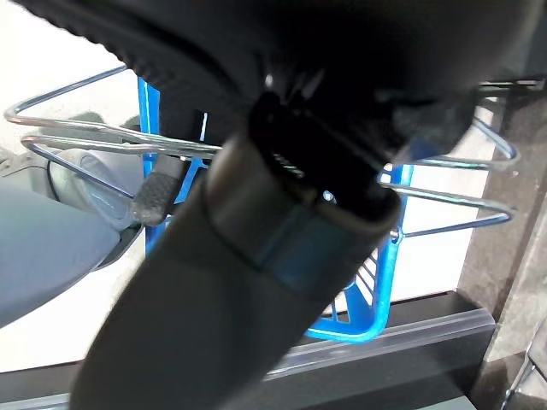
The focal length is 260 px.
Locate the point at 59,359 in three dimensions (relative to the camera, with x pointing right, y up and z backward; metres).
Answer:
(-0.520, -0.342, -0.603)

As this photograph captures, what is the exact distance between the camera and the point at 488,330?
2.164ft

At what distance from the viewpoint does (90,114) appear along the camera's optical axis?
1.487 feet

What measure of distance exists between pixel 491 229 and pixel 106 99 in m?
0.915

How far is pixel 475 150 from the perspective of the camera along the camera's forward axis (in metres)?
0.616

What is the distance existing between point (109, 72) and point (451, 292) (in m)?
1.005

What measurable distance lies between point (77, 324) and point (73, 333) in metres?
0.030

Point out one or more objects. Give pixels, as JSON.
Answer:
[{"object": "handles", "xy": [444, 201]}]

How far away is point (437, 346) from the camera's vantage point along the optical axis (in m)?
0.643

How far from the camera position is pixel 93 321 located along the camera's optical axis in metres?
0.582

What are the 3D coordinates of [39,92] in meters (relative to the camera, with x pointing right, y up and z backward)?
(-0.400, 0.206, -0.426)

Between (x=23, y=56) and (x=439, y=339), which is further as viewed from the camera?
(x=439, y=339)

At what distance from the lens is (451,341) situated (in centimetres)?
64.6

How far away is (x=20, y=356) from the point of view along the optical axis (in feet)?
1.908

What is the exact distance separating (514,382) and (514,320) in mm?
289

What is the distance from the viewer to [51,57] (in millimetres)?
410

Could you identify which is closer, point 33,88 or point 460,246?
point 33,88
